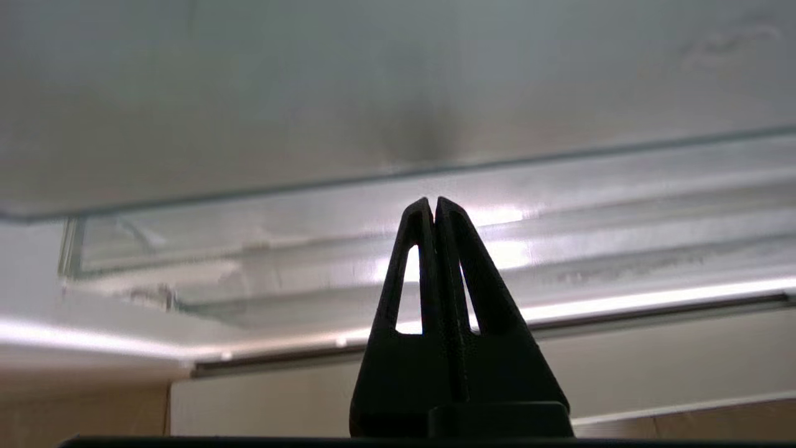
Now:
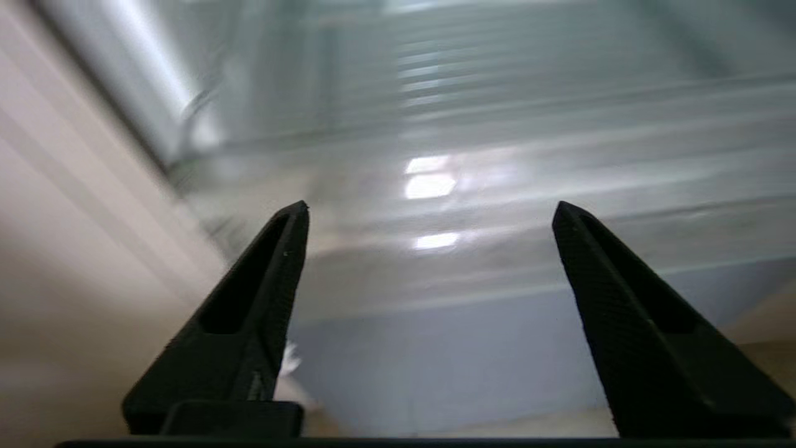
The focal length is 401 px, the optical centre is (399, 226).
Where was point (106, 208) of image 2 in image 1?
out of view
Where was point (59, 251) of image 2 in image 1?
out of view
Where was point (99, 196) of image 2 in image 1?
out of view
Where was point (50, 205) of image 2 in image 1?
out of view
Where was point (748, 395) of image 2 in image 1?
on the gripper
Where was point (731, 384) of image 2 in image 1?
on the gripper
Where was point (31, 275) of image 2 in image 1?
out of view
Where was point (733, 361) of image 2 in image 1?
on the gripper
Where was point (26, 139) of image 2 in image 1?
out of view
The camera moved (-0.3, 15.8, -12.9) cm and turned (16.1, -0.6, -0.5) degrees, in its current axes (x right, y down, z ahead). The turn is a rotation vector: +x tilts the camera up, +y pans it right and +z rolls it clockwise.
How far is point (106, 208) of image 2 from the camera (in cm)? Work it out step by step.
In image 1: out of view, so can't triangulate
Estimated depth ≈ 34.7 cm
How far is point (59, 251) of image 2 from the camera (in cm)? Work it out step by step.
In image 1: out of view, so can't triangulate
Estimated depth ≈ 37.7 cm
